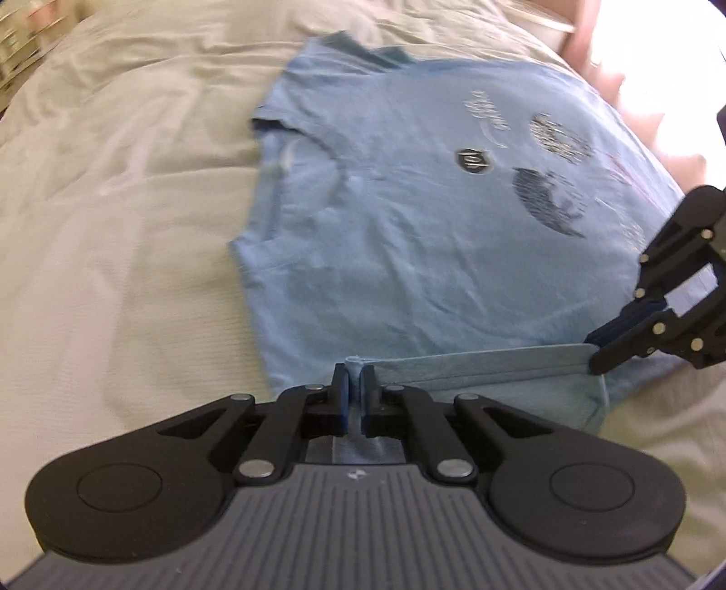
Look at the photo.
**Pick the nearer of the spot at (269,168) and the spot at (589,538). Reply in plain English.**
Looks like the spot at (589,538).

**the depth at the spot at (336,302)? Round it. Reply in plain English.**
21 centimeters from the camera.

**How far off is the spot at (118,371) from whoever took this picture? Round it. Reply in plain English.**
18 centimeters or so.

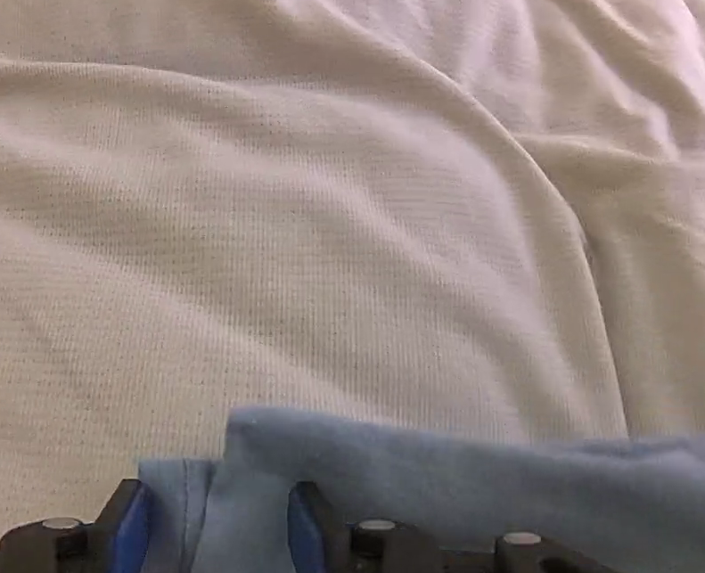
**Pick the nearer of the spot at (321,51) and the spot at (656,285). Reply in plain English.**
Looks like the spot at (656,285).

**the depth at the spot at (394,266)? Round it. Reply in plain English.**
21 centimeters from the camera.

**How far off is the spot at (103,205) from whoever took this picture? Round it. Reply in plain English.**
21 centimeters or so.

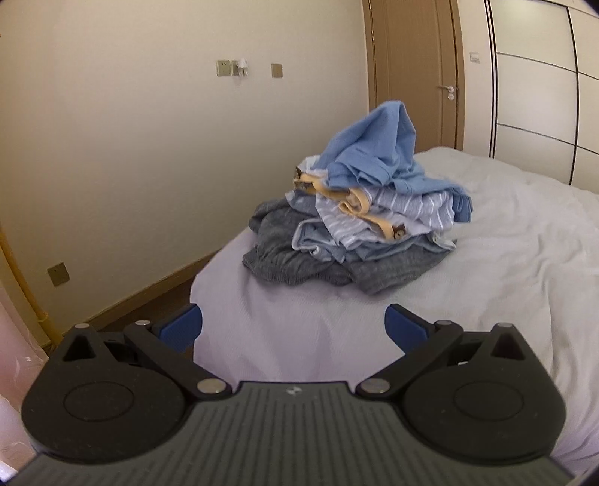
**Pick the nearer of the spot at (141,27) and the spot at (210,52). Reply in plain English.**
Looks like the spot at (141,27).

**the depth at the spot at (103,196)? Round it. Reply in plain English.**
103 centimeters from the camera.

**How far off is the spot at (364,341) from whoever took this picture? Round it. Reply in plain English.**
33 centimeters or so.

